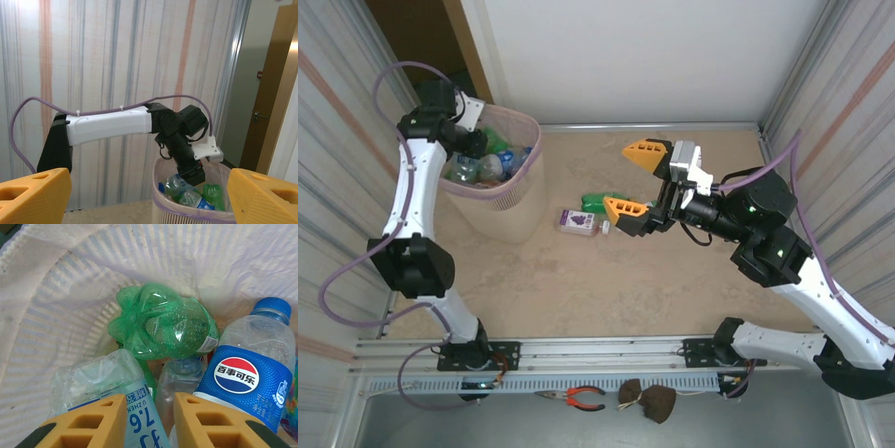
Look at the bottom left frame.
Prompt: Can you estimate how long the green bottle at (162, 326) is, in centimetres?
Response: 9.2 cm

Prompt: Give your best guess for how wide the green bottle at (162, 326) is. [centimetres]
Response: 5.4 cm

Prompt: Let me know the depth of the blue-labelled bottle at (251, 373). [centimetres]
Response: 11.4 cm

